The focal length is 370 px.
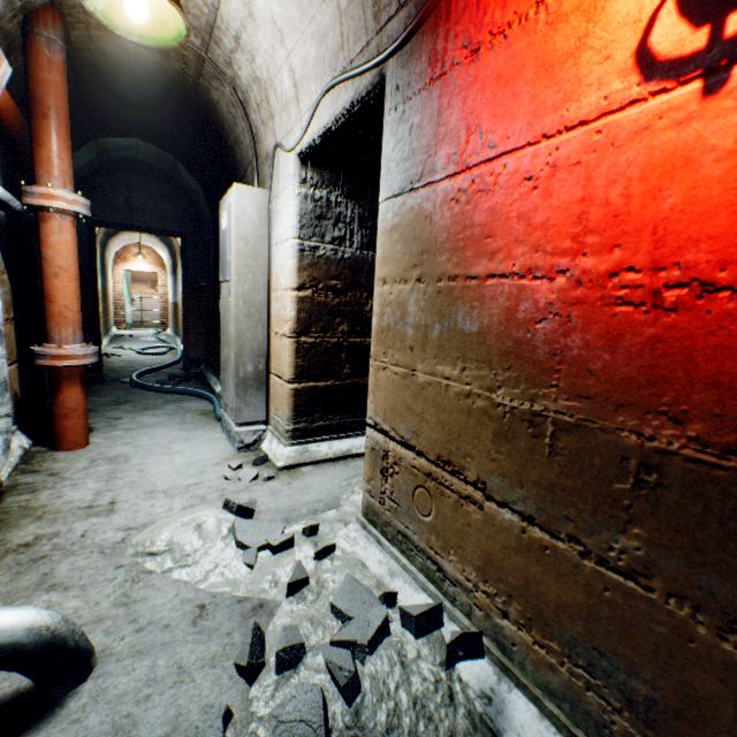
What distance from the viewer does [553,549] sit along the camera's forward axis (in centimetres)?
94

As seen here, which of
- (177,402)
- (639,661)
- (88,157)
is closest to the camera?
(639,661)

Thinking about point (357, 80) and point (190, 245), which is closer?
point (357, 80)

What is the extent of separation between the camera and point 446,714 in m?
1.02

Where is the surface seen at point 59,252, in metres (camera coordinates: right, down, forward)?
(-2.12, -0.79, 2.52)

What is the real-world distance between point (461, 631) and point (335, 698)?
0.40 meters

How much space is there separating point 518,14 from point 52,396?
133 inches

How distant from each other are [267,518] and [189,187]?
5157 mm

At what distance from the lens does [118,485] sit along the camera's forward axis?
2.28 m

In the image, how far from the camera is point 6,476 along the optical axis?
223cm

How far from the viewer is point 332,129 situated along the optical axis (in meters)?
2.02

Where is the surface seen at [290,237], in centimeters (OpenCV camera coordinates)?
(-53, -89, 250)

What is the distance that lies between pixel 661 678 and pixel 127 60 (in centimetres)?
468

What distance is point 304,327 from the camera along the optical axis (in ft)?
8.64

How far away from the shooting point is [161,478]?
2.40m

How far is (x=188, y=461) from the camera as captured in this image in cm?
268

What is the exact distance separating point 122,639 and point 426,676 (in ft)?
3.34

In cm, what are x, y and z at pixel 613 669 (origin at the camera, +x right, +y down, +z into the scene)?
(55, 68, 83)

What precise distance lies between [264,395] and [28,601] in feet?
5.79

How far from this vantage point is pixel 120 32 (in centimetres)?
197

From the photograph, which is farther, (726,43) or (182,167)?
(182,167)

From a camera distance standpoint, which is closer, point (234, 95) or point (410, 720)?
point (410, 720)

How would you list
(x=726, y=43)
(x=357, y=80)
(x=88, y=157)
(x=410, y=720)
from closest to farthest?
(x=726, y=43)
(x=410, y=720)
(x=357, y=80)
(x=88, y=157)
